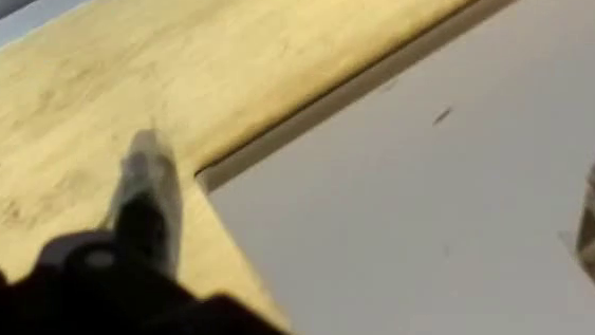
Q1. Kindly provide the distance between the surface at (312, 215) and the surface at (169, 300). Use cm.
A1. 40.9 centimetres

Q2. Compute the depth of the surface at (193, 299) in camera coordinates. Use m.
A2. 0.101 metres

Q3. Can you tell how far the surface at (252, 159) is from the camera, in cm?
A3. 55.5 centimetres

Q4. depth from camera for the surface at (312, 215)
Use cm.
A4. 51.3 centimetres

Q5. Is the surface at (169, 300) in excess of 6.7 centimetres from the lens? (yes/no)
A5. yes

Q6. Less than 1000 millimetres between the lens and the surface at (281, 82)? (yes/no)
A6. yes

